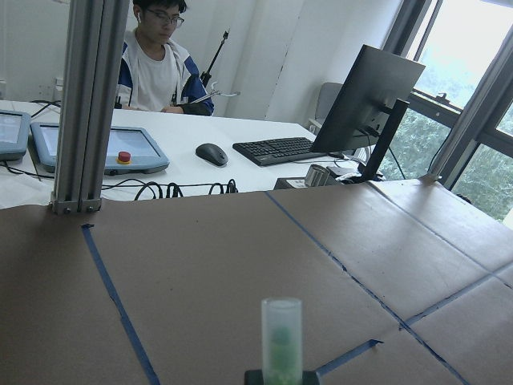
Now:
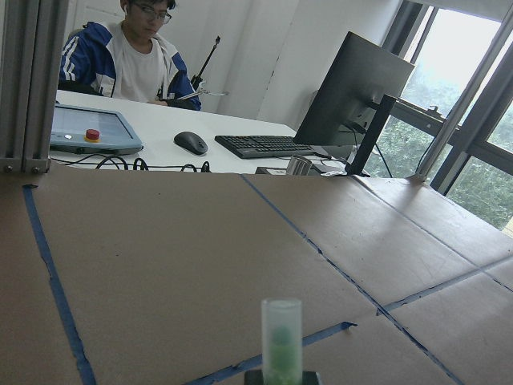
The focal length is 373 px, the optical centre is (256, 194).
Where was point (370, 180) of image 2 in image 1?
[385, 185]
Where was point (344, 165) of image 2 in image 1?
[357, 165]
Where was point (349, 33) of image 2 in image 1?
[364, 46]
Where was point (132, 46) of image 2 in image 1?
[146, 54]
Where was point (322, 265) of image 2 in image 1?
[348, 282]
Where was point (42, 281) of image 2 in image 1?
[116, 321]
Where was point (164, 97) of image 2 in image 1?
[178, 102]
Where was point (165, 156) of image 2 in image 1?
[190, 171]
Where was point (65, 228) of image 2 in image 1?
[124, 267]
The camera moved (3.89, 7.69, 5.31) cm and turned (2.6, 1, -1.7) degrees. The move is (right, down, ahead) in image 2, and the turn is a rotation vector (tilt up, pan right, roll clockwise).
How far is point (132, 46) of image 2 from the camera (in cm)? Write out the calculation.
In image 1: (146, 54)
Lens distortion: small
Corrected for the turn = (146, 54) rotated by (-2.6, -1, 1.7) degrees = (145, 69)
Parallax in y = 69 − 46 = 23 px
Pixels from centre = 69 − 194 = -125 px
Depth = (focal length × move down − pixels from centre × move ahead) ÷ parallax = (373 × 7.69 − (-125) × 5.31) ÷ 23 = (2868.37 − (-663.75)) ÷ 23 = 3532.12 ÷ 23 = 153.6 cm
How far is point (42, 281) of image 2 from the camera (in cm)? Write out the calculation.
In image 1: (116, 321)
Lens distortion: small
Corrected for the turn = (116, 321) rotated by (-2.6, -1, 1.7) degrees = (102, 337)
Parallax in x = 102 − 42 = 60 px
Pixels from centre = 102 − 256 = -154 px
Depth = (focal length × move right − pixels from centre × move ahead) ÷ parallax = (373 × 3.89 − (-154) × 5.31) ÷ 60 = (1450.97 − (-817.74)) ÷ 60 = 2268.71 ÷ 60 = 37.8 cm
